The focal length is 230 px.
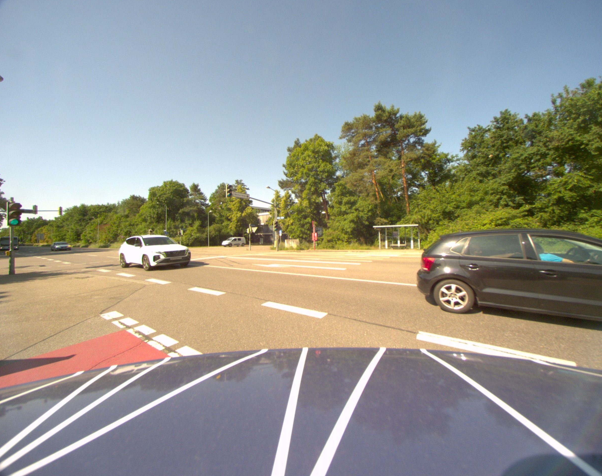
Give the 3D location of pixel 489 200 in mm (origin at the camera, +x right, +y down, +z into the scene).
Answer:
(18756, -3695, 22294)

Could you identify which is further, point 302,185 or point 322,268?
point 302,185

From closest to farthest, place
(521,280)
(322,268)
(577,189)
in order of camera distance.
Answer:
(521,280), (322,268), (577,189)

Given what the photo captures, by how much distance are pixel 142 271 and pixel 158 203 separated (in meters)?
51.2

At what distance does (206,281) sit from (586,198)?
107 feet

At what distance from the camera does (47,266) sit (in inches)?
606

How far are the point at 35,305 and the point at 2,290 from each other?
411 cm

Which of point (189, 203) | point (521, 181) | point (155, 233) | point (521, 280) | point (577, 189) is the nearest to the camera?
point (521, 280)

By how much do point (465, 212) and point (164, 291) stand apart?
25.2m

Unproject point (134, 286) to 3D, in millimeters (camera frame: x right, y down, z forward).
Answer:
(-5648, 1637, 7934)

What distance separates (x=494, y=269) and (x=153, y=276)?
36.1 ft

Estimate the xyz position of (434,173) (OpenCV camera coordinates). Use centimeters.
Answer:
(2174, -1048, 3678)

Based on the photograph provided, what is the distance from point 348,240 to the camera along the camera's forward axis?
87.4 ft

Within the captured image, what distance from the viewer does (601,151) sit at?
61.6ft

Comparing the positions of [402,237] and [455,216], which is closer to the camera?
[455,216]

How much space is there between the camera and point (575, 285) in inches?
119

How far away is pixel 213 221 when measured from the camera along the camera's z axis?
5875cm

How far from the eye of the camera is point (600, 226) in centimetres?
1887

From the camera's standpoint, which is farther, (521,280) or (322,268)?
(322,268)

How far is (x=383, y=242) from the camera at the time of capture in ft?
90.7

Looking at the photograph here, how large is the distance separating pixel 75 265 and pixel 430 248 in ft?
65.0

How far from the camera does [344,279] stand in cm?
746

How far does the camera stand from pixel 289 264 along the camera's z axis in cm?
1193
